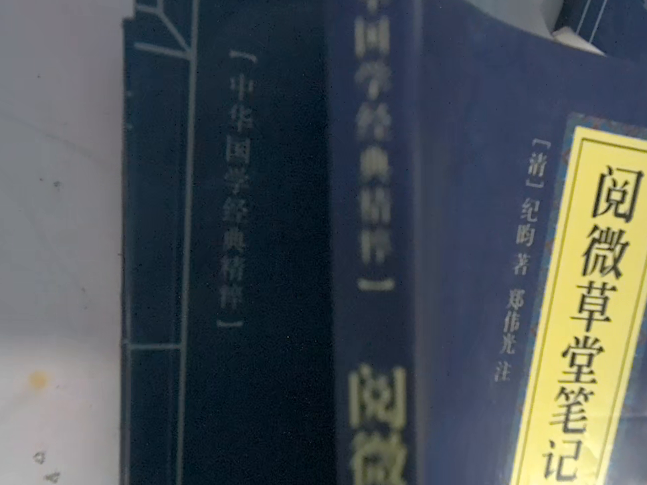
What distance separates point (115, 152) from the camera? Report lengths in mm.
About 123 mm
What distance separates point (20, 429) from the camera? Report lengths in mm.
About 127 mm
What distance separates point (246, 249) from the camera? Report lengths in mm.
About 92 mm
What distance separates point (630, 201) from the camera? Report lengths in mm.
About 102 mm
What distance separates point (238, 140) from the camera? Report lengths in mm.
About 90 mm
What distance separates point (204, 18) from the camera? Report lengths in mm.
About 87 mm
